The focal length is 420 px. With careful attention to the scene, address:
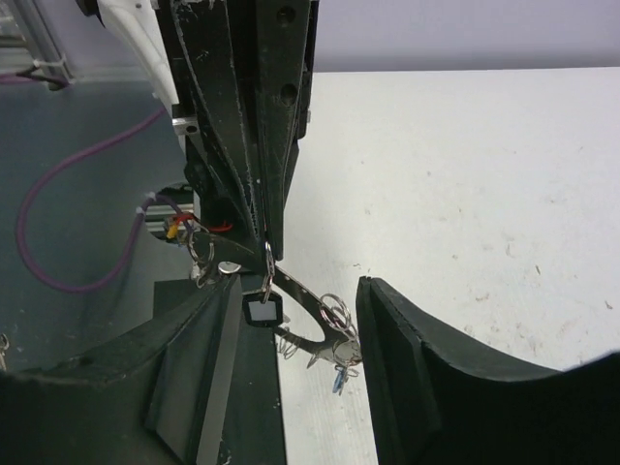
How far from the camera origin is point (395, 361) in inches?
3.54

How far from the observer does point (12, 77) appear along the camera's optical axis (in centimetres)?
62.6

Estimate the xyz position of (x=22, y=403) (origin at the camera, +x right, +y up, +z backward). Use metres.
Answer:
(-0.028, -0.017, -0.040)

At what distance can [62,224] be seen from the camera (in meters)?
0.517

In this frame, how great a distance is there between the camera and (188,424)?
0.085m

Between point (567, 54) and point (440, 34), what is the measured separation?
0.269m

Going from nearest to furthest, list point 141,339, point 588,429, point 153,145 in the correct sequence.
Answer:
point 588,429 → point 141,339 → point 153,145

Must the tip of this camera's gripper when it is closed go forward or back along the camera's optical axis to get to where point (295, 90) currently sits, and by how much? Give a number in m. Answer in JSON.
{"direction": "forward", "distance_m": 0.040}

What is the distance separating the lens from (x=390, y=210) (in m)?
0.574

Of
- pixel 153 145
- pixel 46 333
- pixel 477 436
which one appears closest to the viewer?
pixel 477 436

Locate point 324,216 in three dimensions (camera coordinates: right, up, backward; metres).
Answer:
(0.019, 0.021, -0.559)

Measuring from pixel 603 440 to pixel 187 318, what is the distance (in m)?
0.085

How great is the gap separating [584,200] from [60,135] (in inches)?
30.07

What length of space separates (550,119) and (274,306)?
0.678m

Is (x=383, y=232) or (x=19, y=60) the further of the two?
(x=19, y=60)

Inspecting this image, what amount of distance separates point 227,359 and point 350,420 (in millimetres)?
347

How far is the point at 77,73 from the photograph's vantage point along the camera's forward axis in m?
0.649

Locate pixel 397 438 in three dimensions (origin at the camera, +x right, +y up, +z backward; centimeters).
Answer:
(1.9, -4.4, -9.0)

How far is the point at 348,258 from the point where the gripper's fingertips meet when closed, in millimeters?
384

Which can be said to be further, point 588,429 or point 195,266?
point 195,266

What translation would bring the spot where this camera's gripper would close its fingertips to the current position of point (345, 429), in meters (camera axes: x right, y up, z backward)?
(0.040, -0.182, -0.276)

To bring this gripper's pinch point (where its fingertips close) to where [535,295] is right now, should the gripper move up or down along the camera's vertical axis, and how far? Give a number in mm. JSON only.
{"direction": "down", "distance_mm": 61}

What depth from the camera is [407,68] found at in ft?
2.473

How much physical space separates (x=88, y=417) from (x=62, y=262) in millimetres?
514

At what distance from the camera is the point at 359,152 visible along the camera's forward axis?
0.622 m

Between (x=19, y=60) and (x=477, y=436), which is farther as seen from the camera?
(x=19, y=60)

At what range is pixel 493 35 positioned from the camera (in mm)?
720
